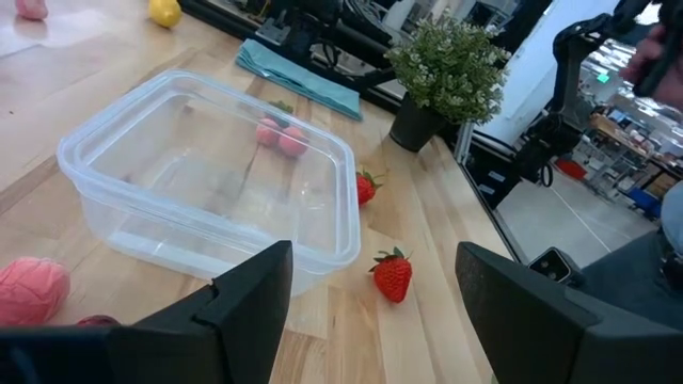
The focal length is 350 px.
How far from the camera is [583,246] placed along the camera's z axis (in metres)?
2.93

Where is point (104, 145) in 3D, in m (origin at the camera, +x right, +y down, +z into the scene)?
(-0.146, -0.030, 0.208)

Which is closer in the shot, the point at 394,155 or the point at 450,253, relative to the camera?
the point at 450,253

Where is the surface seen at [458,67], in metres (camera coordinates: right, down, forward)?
(0.160, -0.180, 0.485)

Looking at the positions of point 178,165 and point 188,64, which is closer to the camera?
point 178,165

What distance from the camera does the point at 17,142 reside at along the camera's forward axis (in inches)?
9.65

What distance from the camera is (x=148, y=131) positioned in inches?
10.36

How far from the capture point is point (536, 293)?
7.1 cm

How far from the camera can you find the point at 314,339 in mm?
235

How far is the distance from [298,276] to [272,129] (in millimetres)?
161

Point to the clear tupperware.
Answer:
[203, 182]

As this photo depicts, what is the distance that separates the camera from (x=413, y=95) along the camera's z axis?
0.52 m

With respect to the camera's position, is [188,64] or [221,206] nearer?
[221,206]

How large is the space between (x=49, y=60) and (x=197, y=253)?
0.28 metres

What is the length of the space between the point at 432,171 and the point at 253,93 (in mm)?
314

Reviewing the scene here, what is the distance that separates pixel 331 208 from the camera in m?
0.28

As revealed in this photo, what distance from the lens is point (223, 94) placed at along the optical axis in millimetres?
316

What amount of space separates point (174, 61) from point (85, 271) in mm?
346
